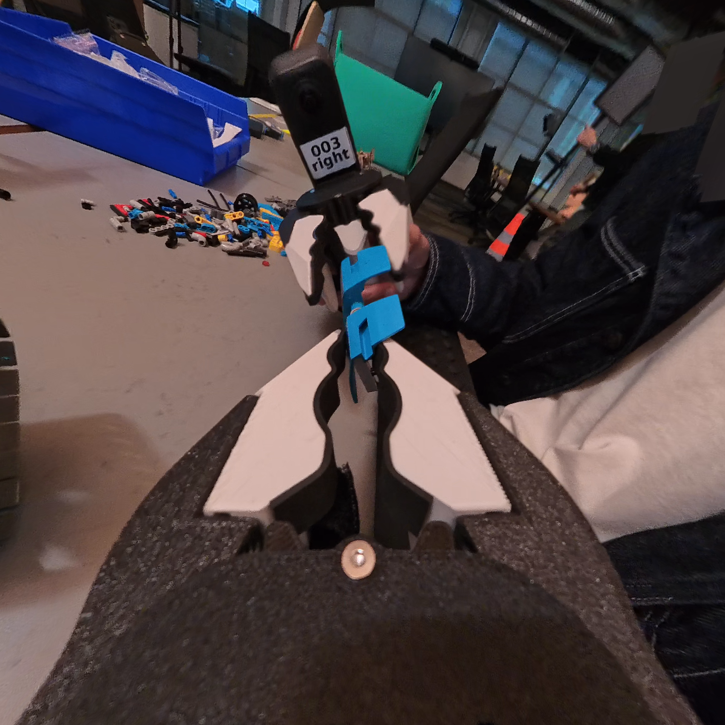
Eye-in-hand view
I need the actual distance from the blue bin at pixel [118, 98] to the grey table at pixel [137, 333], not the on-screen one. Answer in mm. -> ~382 mm.
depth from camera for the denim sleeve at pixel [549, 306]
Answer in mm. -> ~337 mm.
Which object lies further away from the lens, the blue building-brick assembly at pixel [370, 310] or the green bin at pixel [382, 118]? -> The green bin.
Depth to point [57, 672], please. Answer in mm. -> ~43 mm.
